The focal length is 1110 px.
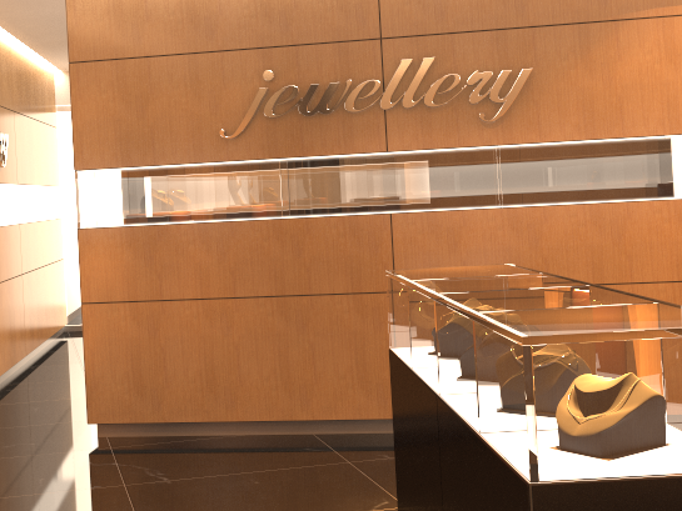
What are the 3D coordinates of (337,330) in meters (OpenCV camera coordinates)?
(-0.03, 0.49, 7.40)

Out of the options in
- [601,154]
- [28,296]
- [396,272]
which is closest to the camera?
[396,272]

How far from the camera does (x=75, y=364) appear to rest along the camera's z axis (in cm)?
1112

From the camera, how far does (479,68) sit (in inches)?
284

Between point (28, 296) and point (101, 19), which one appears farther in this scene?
point (28, 296)

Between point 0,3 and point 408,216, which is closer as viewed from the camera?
point 408,216

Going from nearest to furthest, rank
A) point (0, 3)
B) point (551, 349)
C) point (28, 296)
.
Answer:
point (551, 349)
point (0, 3)
point (28, 296)

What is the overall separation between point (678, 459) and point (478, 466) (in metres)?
0.71

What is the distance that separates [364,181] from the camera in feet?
24.0

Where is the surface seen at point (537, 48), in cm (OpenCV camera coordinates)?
(125, -133, 717)

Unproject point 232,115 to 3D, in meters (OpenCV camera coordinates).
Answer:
(-0.73, -0.94, 7.37)

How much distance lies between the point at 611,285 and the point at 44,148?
767 cm

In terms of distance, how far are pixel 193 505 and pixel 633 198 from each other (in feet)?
11.1

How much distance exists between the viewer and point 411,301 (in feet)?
15.3

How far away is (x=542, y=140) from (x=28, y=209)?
20.8ft

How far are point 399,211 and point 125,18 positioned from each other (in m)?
2.28

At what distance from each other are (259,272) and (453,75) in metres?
1.82

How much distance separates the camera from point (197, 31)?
24.1 feet

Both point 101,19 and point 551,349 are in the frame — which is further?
point 101,19

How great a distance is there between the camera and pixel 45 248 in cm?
1252

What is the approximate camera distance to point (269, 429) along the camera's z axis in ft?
24.7

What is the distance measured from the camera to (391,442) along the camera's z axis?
7190mm

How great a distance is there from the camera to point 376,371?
24.3 feet
